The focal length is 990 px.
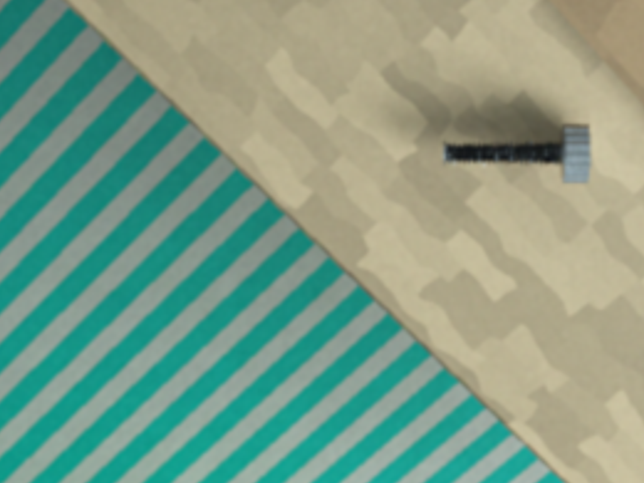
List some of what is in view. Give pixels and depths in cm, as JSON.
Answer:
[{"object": "bolt", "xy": [533, 152], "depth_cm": 30.9}]

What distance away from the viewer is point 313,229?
340 millimetres

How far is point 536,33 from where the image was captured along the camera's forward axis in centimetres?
30.9

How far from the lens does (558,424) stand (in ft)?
1.146

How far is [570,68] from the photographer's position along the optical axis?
31.1 centimetres

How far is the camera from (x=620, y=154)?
316 millimetres
